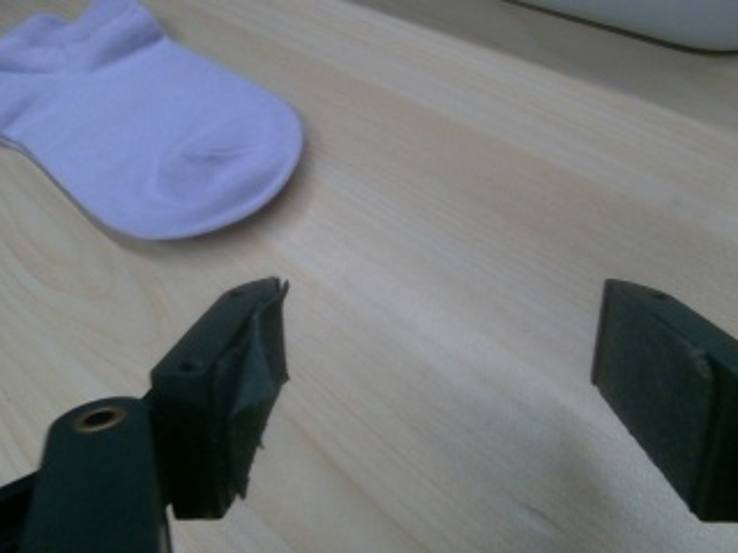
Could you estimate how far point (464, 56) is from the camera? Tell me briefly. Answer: 20.6 centimeters from the camera.
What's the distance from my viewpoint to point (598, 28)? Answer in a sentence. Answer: I'd estimate 19.9 centimeters.
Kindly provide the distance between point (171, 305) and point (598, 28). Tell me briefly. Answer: 19.6 centimeters
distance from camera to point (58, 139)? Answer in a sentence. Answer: That's 22.6 centimeters.
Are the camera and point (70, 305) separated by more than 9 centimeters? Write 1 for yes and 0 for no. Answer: 1
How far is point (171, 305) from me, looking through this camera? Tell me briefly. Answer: About 16.7 centimeters.
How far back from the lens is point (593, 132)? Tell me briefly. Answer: About 17.1 centimeters.
